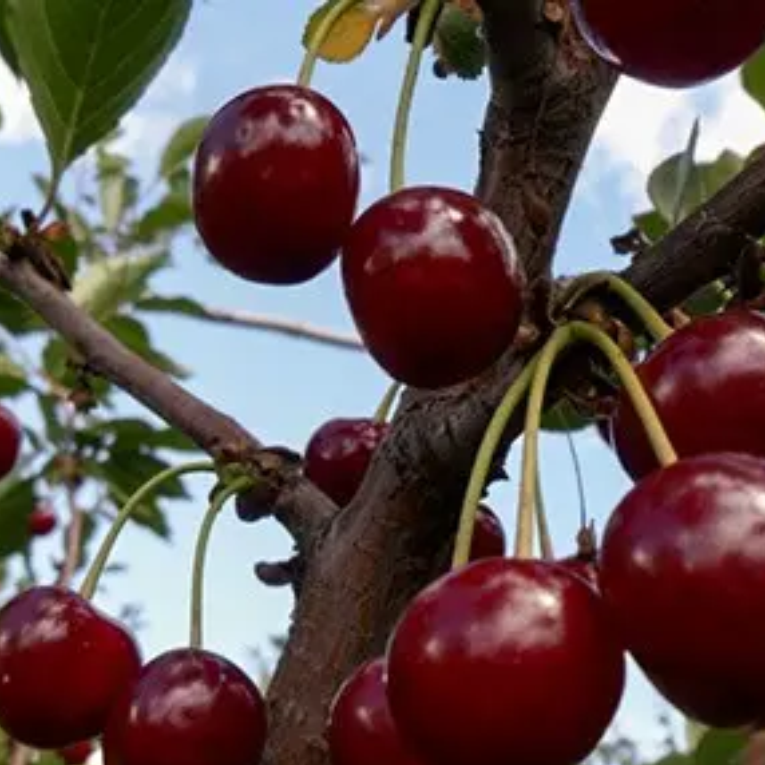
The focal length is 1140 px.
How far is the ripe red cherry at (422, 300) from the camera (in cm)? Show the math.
Edges: (432, 185), (432, 390)
True size ≈ 2.0 cm
Size in the image = 390 − 185 = 205 px
Depth = focal length × true size ÷ size in the image = 1140 × 2.0 ÷ 205 = 11.1 cm
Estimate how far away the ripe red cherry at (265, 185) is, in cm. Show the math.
Edges: (275, 83), (275, 285)
True size ≈ 2.4 cm
Size in the image = 285 − 83 = 202 px
Depth = focal length × true size ÷ size in the image = 1140 × 2.4 ÷ 202 = 13.5 cm
